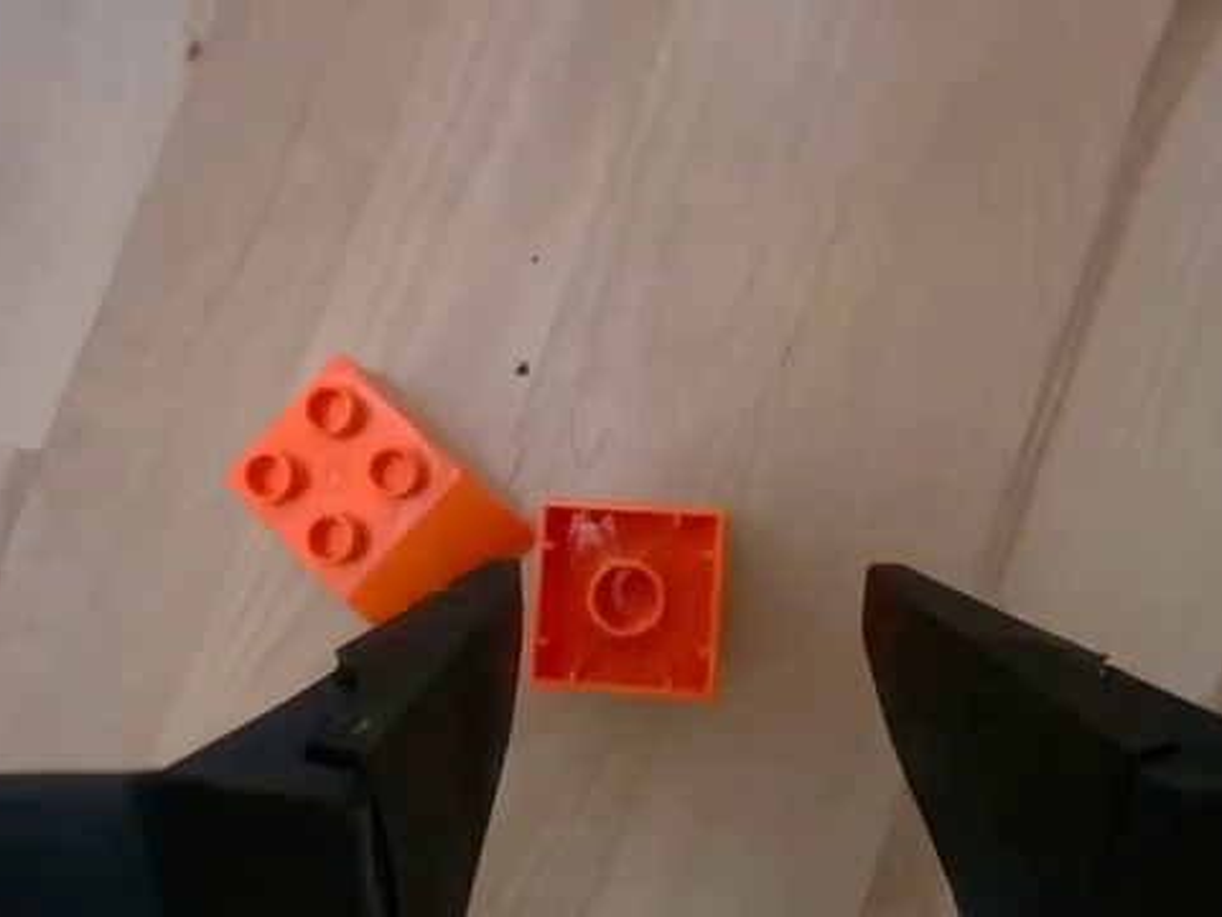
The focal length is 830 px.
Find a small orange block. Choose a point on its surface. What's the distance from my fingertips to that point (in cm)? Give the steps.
Where the fingertips would meet: at (694, 611), depth ≈ 11.0 cm
Small orange block: at (388, 518), depth ≈ 14.6 cm
Ahead = object depth − fingertip depth = 14.6 − 11.0 = 3.6 cm
Right of the fingertips ≈ -5.1 cm
Down from the fingertips ≈ -1.0 cm
Straight-line distance = √(ahead² + right² + down²) = √(3.6² + (-5.1)² + (-1.0)²) = 6.3 cm
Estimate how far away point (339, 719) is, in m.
0.065
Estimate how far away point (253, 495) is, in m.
0.146
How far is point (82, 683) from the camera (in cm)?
17.0
